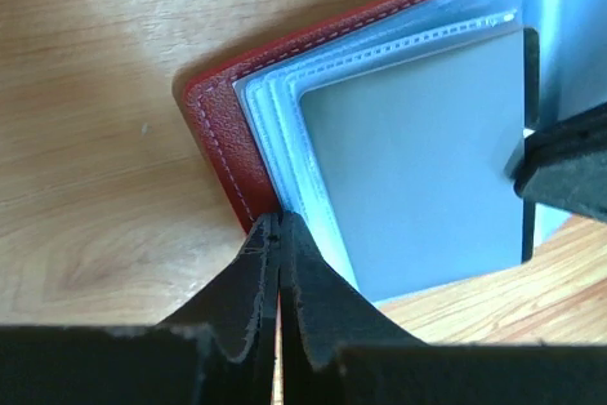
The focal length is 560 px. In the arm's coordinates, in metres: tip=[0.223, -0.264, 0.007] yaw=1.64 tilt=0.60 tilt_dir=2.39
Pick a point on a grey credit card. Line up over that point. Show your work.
Grey credit card: pixel (416, 164)
Spot straight below the gripper: (271, 213)
Offset right in the picture ≈ 0.031 m
Offset up in the picture ≈ 0.019 m
Picture right, in the arm's axes = (cos(yaw), sin(yaw)) = (cos(1.64), sin(1.64)) = (-0.069, 0.998)
Picture up, in the arm's axes = (-sin(yaw), cos(yaw)) = (-0.998, -0.069)
Move = offset right × picture right + offset up × picture up = 0.031 × (-0.069, 0.998) + 0.019 × (-0.998, -0.069) = (-0.021, 0.030) m
Target = tip + move = (0.223, -0.264) + (-0.021, 0.030) = (0.202, -0.234) m
Distance to move = √((-0.021)² + 0.030²) = 0.037 m
Lined up before moving (within 0.02 m)? 0.037 ≥ 0.02, so no
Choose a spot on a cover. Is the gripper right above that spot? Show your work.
Cover: pixel (223, 132)
Spot straight below the gripper: (271, 213)
Offset right in the picture ≈ -0.014 m
Offset up in the picture ≈ 0.030 m
Picture right, in the arm's axes = (cos(yaw), sin(yaw)) = (cos(1.64), sin(1.64)) = (-0.069, 0.998)
Picture up, in the arm's axes = (-sin(yaw), cos(yaw)) = (-0.998, -0.069)
Move = offset right × picture right + offset up × picture up = -0.014 × (-0.069, 0.998) + 0.030 × (-0.998, -0.069) = (-0.029, -0.016) m
Target = tip + move = (0.223, -0.264) + (-0.029, -0.016) = (0.194, -0.280) m
Distance to move = √((-0.029)² + (-0.016)²) = 0.033 m
Lined up (within 0.02 m)? 0.033 ≥ 0.02, so no
